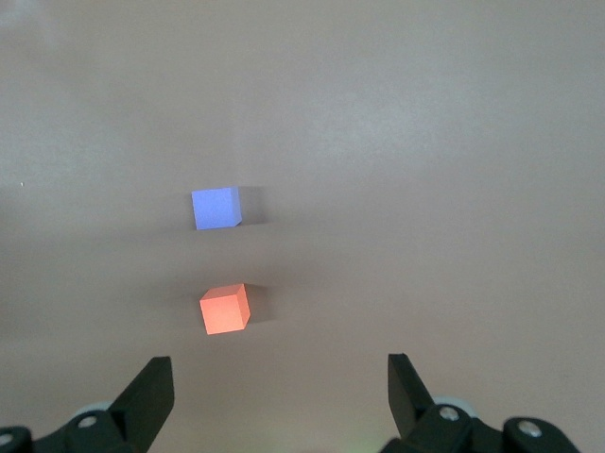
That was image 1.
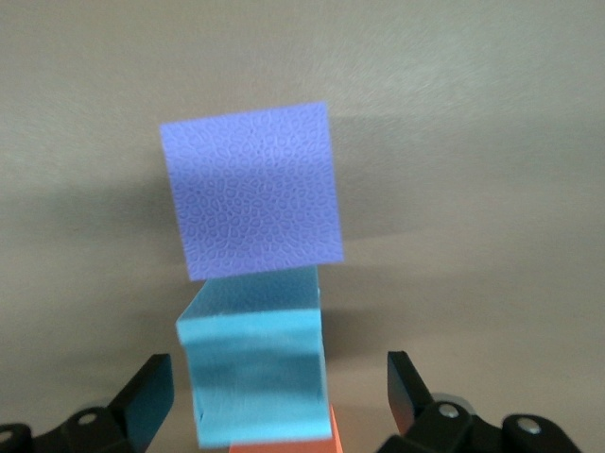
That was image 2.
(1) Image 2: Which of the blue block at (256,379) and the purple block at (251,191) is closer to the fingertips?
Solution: the blue block
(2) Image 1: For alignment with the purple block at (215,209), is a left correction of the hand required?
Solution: yep
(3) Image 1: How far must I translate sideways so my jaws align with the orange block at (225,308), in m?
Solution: left by 0.114 m
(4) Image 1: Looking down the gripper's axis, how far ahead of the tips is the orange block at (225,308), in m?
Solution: approx. 0.418 m
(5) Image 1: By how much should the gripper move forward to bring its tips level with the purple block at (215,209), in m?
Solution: approx. 0.407 m
